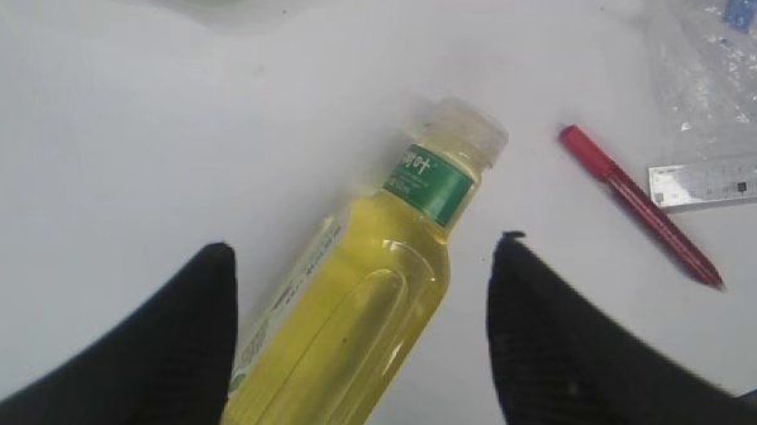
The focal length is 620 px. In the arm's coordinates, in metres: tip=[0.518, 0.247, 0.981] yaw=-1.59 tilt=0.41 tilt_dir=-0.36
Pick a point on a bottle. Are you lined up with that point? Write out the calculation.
Bottle: at (322, 354)
Where the gripper would land: (298, 186)
Error right in the image ≈ 0.009 m
Error up in the image ≈ -0.071 m
Image right, in the arm's axes = (cos(yaw), sin(yaw)) = (cos(-1.59), sin(-1.59)) = (-0.019, -1.000)
Image up, in the arm's axes = (-sin(yaw), cos(yaw)) = (1.000, -0.019)
Move = error right × image right + error up × image up = 0.009 × (-0.019, -1.000) + (-0.071) × (1.000, -0.019) = (-0.071, -0.008) m
Target = tip + move = (0.518, 0.247) + (-0.071, -0.008) = (0.447, 0.239) m
Distance to move = √((-0.071)² + (-0.008)²) = 0.071 m
Lined up (within 0.02 m)? 0.071 ≥ 0.02, so no
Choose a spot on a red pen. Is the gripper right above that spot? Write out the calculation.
Red pen: at (575, 139)
Where the gripper would land: (298, 186)
Error right in the image ≈ 0.155 m
Error up in the image ≈ 0.028 m
Image right, in the arm's axes = (cos(yaw), sin(yaw)) = (cos(-1.59), sin(-1.59)) = (-0.019, -1.000)
Image up, in the arm's axes = (-sin(yaw), cos(yaw)) = (1.000, -0.019)
Move = error right × image right + error up × image up = 0.155 × (-0.019, -1.000) + 0.028 × (1.000, -0.019) = (0.025, -0.156) m
Target = tip + move = (0.518, 0.247) + (0.025, -0.156) = (0.543, 0.091) m
Distance to move = √(0.025² + (-0.156)²) = 0.158 m
Lined up (within 0.02 m)? 0.158 ≥ 0.02, so no
